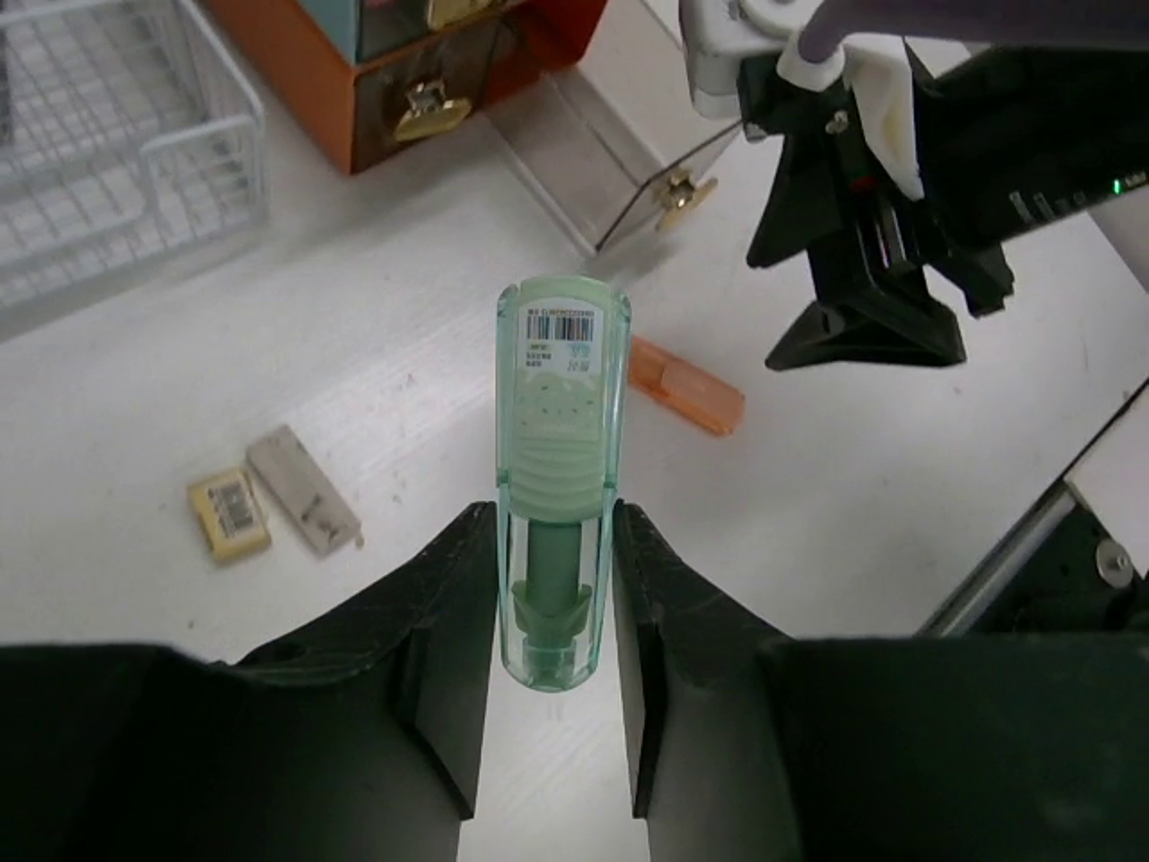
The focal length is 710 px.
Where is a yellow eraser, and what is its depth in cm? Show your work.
Location: (234, 521)
Edge pixels: (215, 477), (244, 556)
Span in pixels = √((244 - 215)² + (556 - 477)²) = 84 px
Actual span ≈ 3.4 cm
Distance = focal length × actual span / span in pixels = 710 × 3.4 / 84 = 28.7 cm
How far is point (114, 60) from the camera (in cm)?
32.3
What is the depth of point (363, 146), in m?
0.327
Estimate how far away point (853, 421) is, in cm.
40.5
